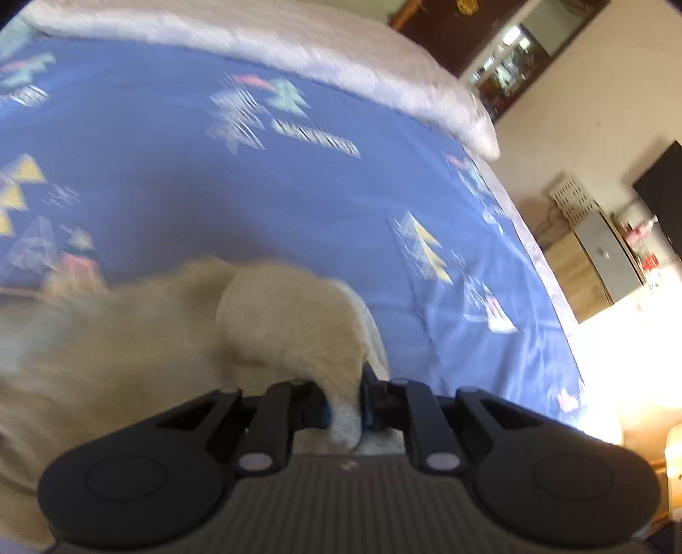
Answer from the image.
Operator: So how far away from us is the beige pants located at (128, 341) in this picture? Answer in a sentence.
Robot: The beige pants located at (128, 341) appears at a camera distance of 19.0 cm.
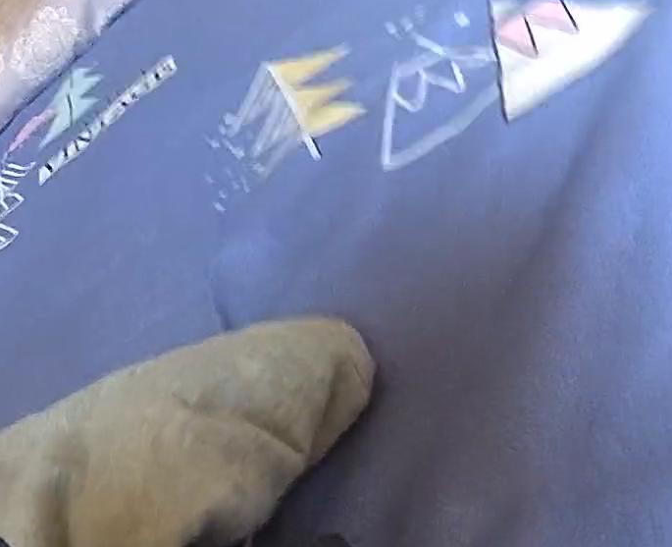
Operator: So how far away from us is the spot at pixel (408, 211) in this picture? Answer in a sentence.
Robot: The spot at pixel (408, 211) appears at a camera distance of 29.9 cm.
